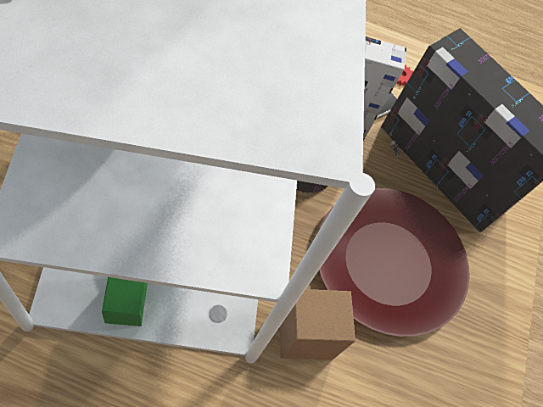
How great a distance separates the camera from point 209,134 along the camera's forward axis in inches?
11.97

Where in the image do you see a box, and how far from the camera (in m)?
(476,130), 0.707 m

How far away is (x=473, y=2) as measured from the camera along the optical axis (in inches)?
86.30

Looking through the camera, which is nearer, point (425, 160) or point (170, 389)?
point (170, 389)

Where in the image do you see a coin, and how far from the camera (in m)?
[218,313], 0.668 m

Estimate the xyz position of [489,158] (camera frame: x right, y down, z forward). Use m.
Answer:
(0.267, -0.055, 0.713)

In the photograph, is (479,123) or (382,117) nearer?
(479,123)

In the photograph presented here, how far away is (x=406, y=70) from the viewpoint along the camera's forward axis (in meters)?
0.901

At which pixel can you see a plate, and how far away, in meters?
(400,265), 0.745 meters

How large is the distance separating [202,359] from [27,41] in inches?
17.08

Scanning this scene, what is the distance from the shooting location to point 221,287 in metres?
0.476

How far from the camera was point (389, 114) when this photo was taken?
2.687 feet

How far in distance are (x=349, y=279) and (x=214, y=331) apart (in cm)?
18.3

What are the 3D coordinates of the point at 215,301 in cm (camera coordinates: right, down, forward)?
(-6.6, 11.5, 67.6)

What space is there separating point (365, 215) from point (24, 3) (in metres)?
0.531

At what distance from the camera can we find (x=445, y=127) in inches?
29.40

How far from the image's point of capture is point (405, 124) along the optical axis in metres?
0.803

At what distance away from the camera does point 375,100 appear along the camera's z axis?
2.330 ft

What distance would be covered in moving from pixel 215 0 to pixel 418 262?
19.78 inches
